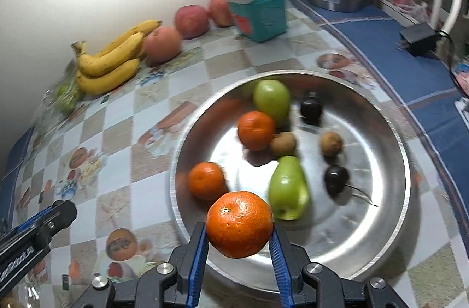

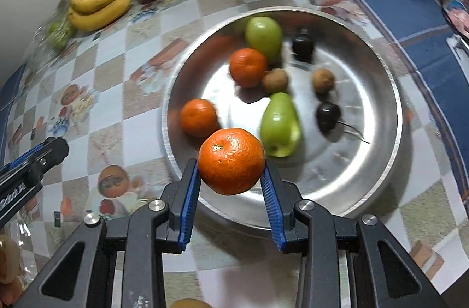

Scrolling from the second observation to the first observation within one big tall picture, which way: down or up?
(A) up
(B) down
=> (A) up
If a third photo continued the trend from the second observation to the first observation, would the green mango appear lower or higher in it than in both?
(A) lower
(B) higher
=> (A) lower
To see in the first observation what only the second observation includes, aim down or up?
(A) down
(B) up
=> (A) down
